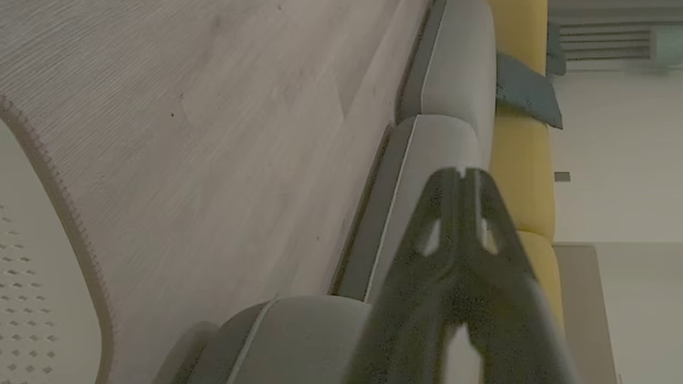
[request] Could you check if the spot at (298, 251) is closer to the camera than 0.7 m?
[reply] nope
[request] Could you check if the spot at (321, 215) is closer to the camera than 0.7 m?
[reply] nope
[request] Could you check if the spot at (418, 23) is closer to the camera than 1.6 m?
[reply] nope
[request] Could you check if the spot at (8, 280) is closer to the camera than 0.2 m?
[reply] nope
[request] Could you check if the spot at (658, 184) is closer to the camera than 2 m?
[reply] nope
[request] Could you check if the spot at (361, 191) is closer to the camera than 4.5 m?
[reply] yep
